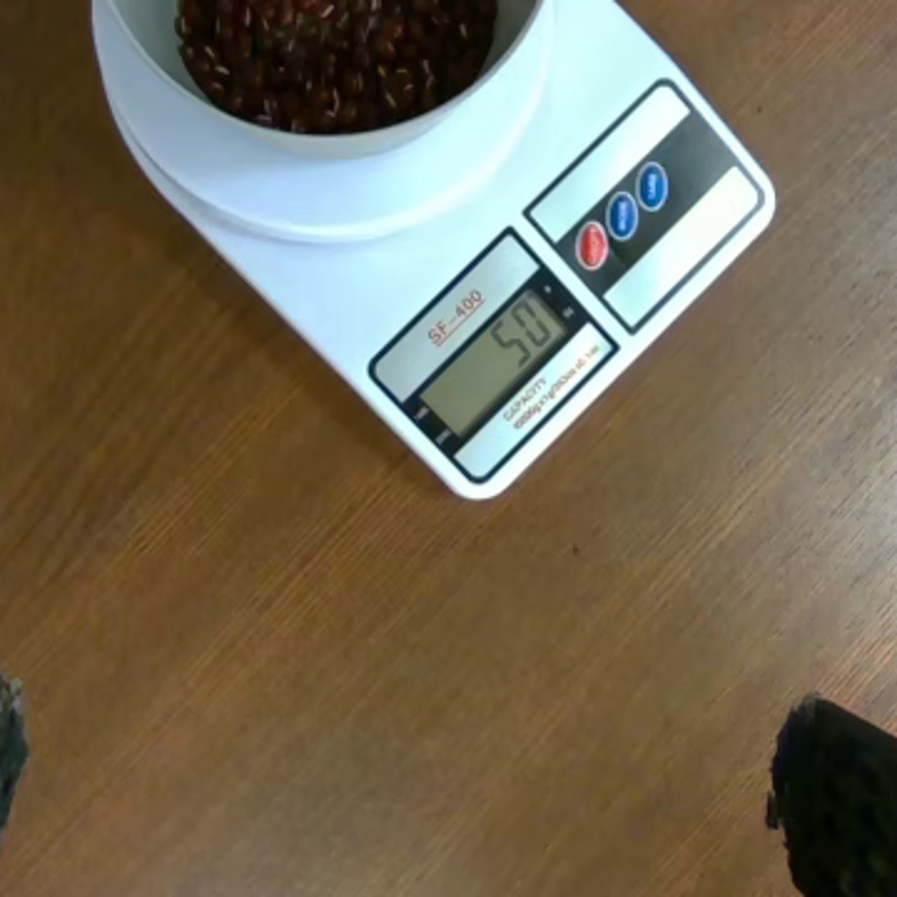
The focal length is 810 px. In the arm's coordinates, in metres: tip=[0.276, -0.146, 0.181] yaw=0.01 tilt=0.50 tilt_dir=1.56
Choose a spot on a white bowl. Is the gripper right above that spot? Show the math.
White bowl: pixel (347, 148)
Spot straight below the gripper: (403, 566)
Gap right in the picture ≈ -0.016 m
Gap up in the picture ≈ 0.118 m
Picture right, in the arm's axes = (cos(yaw), sin(yaw)) = (cos(0.01), sin(0.01)) = (1.000, 0.010)
Picture up, in the arm's axes = (-sin(yaw), cos(yaw)) = (-0.010, 1.000)
Move = gap right * picture right + gap up * picture up = -0.016 * (1.000, 0.010) + 0.118 * (-0.010, 1.000) = (-0.017, 0.118) m
Target = tip + move = (0.276, -0.146) + (-0.017, 0.118) = (0.259, -0.028) m
Distance to move = sqrt((-0.017)^2 + 0.118^2) = 0.119 m
Lined up (within 0.02 m)? 0.119 >= 0.02, so no
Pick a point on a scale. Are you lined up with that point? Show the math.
Scale: pixel (479, 262)
Spot straight below the gripper: (403, 566)
Gap right in the picture ≈ 0.024 m
Gap up in the picture ≈ 0.103 m
Picture right, in the arm's axes = (cos(yaw), sin(yaw)) = (cos(0.01), sin(0.01)) = (1.000, 0.010)
Picture up, in the arm's axes = (-sin(yaw), cos(yaw)) = (-0.010, 1.000)
Move = gap right * picture right + gap up * picture up = 0.024 * (1.000, 0.010) + 0.103 * (-0.010, 1.000) = (0.023, 0.103) m
Target = tip + move = (0.276, -0.146) + (0.023, 0.103) = (0.299, -0.043) m
Distance to move = sqrt(0.023^2 + 0.103^2) = 0.106 m
Lined up (within 0.02 m)? 0.106 >= 0.02, so no
